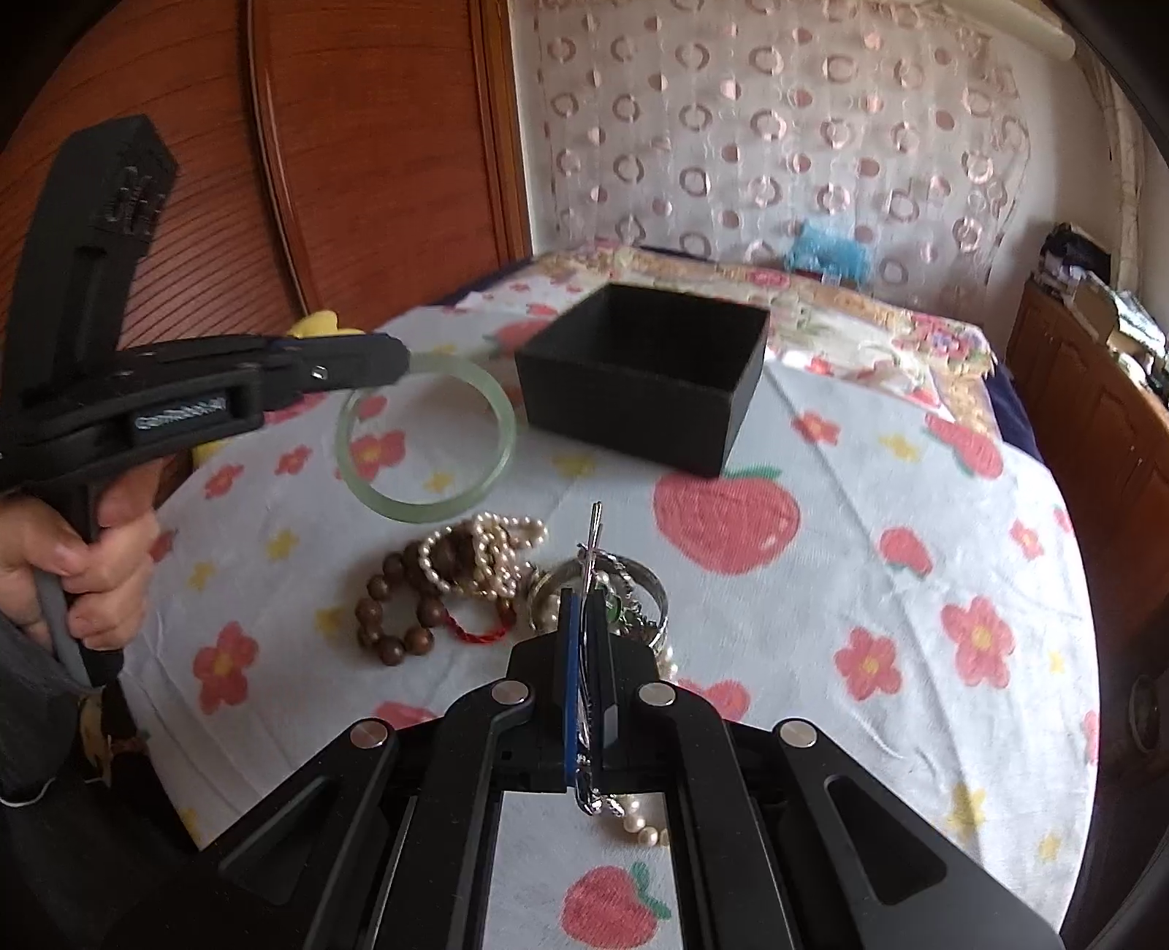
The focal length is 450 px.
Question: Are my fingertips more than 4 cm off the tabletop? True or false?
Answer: true

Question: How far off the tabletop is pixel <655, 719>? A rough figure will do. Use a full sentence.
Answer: Relative to the tabletop, the height of pixel <655, 719> is 9 cm.

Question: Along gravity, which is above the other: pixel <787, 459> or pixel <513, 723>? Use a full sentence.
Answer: Of pixel <787, 459> and pixel <513, 723>, pixel <513, 723> is higher.

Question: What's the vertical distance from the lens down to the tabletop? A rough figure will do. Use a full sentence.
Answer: The camera is 18 cm above the tabletop.

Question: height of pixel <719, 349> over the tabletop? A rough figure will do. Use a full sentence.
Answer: Measured up from the tabletop, pixel <719, 349> is at 2 cm.

